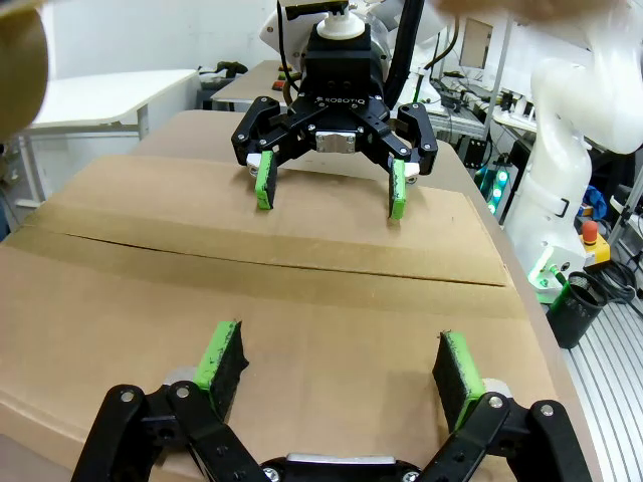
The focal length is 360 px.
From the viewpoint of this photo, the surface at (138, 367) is 15 centimeters away.
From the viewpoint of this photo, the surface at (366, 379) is 15 centimeters away.
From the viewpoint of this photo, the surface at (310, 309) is 19 centimeters away.
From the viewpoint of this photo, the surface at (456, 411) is 11 centimeters away.
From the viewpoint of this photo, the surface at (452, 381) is 12 centimeters away.
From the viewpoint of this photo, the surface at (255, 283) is 20 centimeters away.
